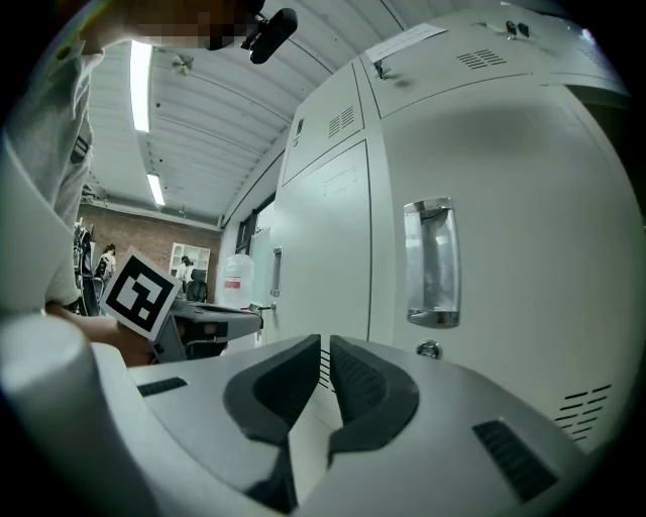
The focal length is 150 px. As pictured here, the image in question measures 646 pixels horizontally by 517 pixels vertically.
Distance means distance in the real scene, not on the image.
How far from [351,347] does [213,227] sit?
15.759 feet

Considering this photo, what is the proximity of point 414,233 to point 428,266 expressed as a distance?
0.034 m

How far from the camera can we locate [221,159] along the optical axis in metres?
1.837

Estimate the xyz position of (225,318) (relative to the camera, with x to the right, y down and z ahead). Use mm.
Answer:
(-120, 71, 156)

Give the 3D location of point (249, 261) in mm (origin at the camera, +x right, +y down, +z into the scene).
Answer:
(-714, 18, 1336)

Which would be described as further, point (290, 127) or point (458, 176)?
point (290, 127)

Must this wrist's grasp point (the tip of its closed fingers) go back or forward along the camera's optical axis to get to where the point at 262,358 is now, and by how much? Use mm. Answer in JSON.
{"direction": "back", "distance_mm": 41}

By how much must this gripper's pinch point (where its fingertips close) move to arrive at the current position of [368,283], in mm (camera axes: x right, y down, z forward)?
(56, -26, 62)

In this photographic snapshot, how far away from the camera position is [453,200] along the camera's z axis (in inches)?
4.40

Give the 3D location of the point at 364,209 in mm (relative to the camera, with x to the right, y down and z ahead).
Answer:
(49, -63, 186)

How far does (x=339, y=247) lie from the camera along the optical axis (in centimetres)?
20.9

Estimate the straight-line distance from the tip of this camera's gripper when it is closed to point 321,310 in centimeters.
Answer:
11.1

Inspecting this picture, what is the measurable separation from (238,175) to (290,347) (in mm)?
3079

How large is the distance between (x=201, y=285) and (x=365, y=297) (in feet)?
3.920

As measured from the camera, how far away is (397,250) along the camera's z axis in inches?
5.73

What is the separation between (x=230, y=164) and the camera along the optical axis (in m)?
1.982

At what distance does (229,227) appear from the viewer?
3573 millimetres

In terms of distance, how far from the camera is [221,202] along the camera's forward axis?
10.175 ft

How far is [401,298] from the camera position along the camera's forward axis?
0.439ft

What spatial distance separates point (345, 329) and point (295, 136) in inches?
21.43

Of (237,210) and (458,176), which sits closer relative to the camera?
(458,176)

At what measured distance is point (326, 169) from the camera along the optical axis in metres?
0.258

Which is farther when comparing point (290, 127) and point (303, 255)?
point (290, 127)

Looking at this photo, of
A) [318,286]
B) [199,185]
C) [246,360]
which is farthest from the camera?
[199,185]

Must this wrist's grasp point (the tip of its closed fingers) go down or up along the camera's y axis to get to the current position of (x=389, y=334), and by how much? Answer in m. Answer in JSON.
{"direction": "down", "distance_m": 0.024}

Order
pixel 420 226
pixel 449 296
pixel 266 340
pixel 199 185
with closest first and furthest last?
pixel 449 296
pixel 420 226
pixel 266 340
pixel 199 185

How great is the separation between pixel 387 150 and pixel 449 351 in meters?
0.236
